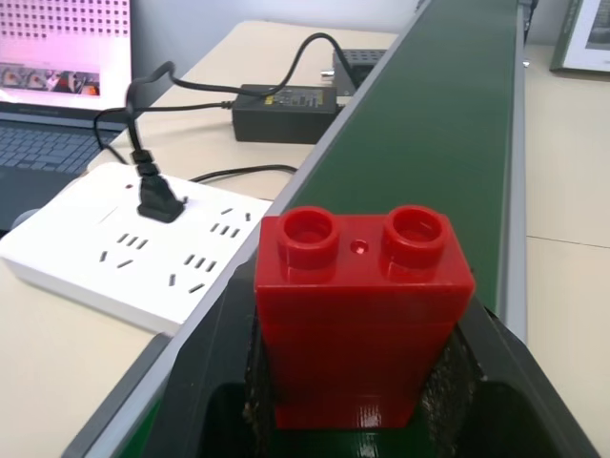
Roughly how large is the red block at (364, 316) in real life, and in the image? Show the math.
True size ≈ 3.5 cm
Opposite edges: (259, 318), (461, 316)
Size in pixels = √((461 − 259)² + (318 − 316)²) = 202 px
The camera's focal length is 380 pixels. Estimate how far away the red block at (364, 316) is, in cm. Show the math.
Depth = focal length × true size ÷ size in pixels = 380 × 3.5 ÷ 202 = 6.6 cm
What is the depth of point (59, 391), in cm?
17.9
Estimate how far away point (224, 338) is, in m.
0.064
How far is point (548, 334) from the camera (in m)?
0.197
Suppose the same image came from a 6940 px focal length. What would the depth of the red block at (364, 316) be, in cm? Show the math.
Depth = focal length × true size ÷ size in pixels = 6940 × 3.5 ÷ 202 = 120.2 cm
